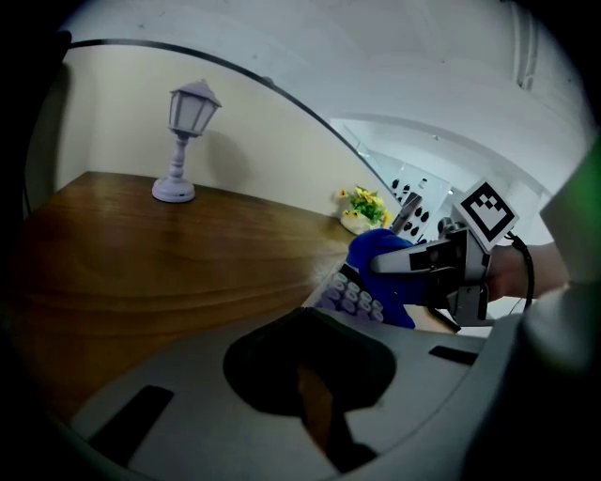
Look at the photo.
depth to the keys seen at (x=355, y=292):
14.5 cm.
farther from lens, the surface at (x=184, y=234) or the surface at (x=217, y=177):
The surface at (x=217, y=177).
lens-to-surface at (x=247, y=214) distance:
26.3 cm.
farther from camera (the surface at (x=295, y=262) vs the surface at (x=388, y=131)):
The surface at (x=388, y=131).
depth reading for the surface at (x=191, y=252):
13.2 cm.
